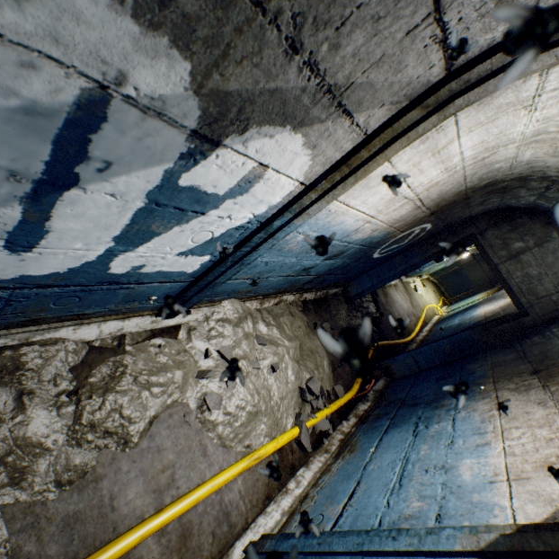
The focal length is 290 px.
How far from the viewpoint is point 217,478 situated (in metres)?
1.96

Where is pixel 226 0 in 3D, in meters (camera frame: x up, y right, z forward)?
(0.56, -0.11, 0.58)

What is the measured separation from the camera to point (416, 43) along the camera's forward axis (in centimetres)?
86

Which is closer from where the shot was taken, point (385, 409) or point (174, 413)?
point (174, 413)

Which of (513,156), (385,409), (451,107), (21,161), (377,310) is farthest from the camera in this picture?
(377,310)

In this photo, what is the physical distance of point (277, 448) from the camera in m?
2.45

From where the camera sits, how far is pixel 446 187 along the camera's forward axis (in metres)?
2.30

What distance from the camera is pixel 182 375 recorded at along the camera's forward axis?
2.08 meters

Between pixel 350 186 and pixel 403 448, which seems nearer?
pixel 350 186

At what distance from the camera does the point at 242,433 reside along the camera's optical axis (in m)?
2.28

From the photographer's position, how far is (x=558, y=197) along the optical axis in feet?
9.41

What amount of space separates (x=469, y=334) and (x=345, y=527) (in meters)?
3.30

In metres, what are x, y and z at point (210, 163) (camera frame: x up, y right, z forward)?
(0.40, -0.23, 0.98)

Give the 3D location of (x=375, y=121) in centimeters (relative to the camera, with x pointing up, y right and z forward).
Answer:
(63, 38, 115)

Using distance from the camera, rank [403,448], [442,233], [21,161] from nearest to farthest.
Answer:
1. [21,161]
2. [403,448]
3. [442,233]

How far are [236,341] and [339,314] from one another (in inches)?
93.4

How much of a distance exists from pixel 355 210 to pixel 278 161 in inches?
38.8

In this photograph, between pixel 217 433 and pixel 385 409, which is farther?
pixel 385 409

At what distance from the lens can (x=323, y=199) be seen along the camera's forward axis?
145cm

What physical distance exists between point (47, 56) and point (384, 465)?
2723 millimetres

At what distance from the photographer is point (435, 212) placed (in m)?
2.96

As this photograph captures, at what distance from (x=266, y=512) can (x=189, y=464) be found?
71 centimetres

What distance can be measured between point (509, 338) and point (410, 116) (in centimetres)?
391
